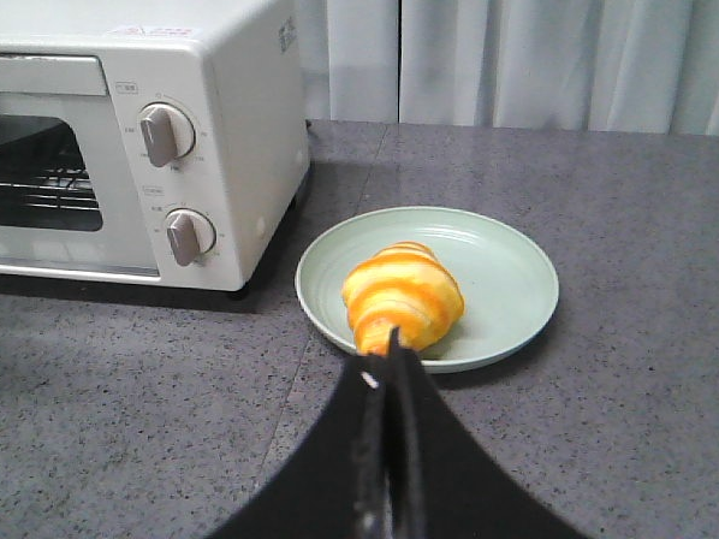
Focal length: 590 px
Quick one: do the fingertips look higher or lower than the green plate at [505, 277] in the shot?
The fingertips are lower in the shot.
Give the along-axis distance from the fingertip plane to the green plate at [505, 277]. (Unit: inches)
13.2 in forward.
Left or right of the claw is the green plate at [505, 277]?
Going by the photo, right.
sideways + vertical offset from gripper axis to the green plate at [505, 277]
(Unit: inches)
It's 4.0 in right and 4.9 in down.
